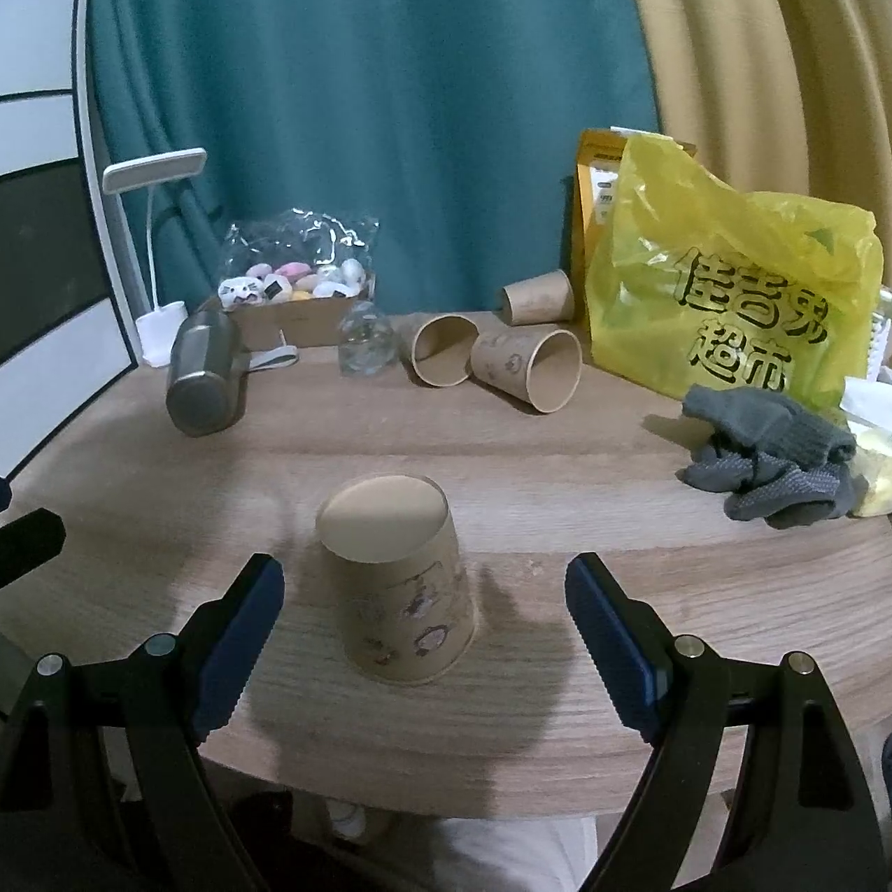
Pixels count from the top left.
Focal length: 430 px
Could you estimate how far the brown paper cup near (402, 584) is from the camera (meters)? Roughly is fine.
Roughly 0.15 m from the viewpoint.
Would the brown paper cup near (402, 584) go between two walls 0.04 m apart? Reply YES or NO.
NO
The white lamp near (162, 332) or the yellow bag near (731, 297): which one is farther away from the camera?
The white lamp is the farther one.
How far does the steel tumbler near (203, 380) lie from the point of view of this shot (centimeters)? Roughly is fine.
That's 35 cm.
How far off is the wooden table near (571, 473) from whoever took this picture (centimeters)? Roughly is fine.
29 cm from the camera.
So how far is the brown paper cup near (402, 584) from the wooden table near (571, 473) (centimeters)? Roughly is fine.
Approximately 18 cm.
